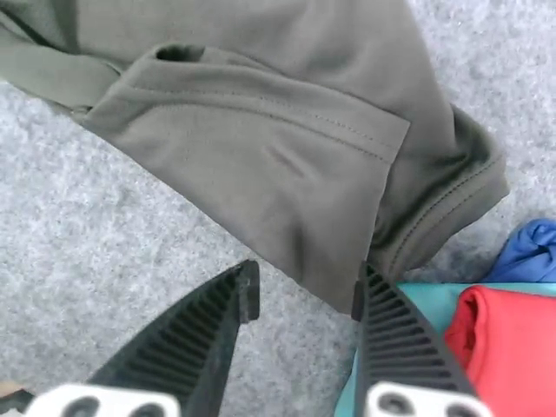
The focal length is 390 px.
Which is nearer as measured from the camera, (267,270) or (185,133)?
(185,133)

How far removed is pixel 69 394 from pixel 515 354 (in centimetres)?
15.1

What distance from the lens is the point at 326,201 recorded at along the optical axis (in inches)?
7.02

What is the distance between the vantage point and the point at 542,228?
0.19 metres

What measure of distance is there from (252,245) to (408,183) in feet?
0.26

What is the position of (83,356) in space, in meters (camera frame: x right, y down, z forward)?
(-0.094, 0.068, 0.182)

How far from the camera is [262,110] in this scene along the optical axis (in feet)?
0.56

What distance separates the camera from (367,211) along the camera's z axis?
0.591 ft

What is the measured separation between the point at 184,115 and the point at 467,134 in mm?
125

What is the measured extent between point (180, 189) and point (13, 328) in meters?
0.10

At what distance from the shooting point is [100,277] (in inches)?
6.96

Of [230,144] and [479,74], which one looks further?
[479,74]

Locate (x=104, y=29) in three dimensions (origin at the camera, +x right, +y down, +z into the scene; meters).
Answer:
(-0.073, -0.072, 0.158)

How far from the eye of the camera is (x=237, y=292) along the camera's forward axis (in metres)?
0.12

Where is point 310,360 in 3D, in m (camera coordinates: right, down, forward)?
(0.013, 0.080, 0.207)

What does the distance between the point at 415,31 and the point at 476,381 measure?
0.15m

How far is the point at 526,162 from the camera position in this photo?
0.21 metres

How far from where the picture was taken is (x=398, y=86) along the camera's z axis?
0.574 feet

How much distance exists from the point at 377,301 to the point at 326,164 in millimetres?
82

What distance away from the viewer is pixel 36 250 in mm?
169

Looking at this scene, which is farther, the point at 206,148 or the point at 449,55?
the point at 449,55
